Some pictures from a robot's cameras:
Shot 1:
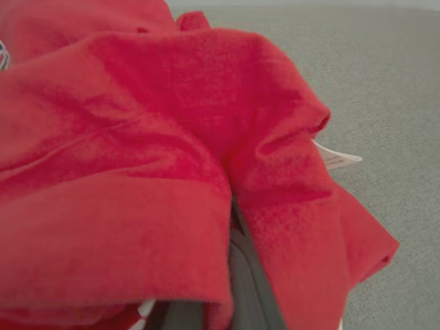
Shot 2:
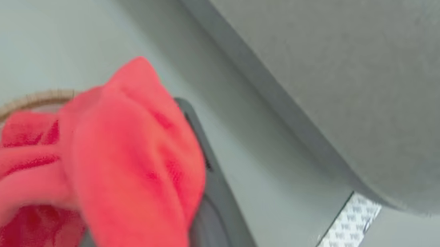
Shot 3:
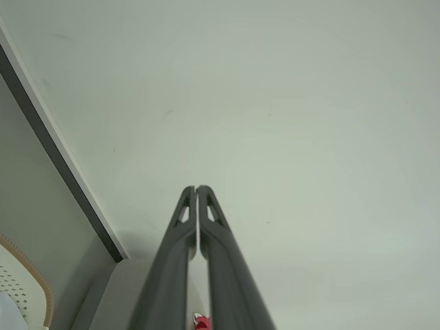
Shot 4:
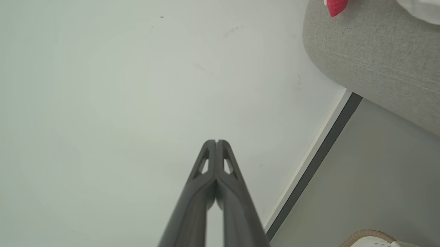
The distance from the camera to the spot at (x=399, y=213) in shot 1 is 16 cm.
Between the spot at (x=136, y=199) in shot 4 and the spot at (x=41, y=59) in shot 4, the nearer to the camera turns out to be the spot at (x=41, y=59) in shot 4.
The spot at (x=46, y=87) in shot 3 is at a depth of 49 cm.
